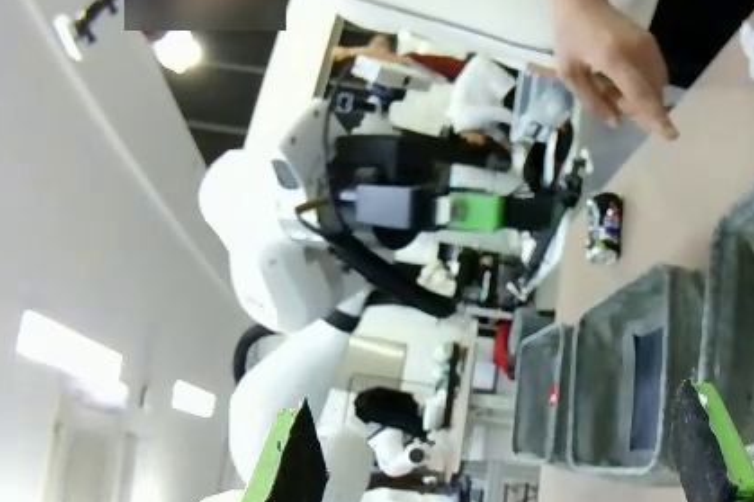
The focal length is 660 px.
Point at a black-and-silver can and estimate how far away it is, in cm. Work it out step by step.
Pixel: (605, 207)
Endpoints: (603, 193), (603, 263)
Size in pixels = 263 - 193 = 70 px
Real size ~ 11.6 cm
Depth = focal length * real size / size in pixels = 660 * 11.6 / 70 = 109.4 cm
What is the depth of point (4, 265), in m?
1.96
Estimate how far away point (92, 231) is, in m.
2.68
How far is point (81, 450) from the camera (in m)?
2.61
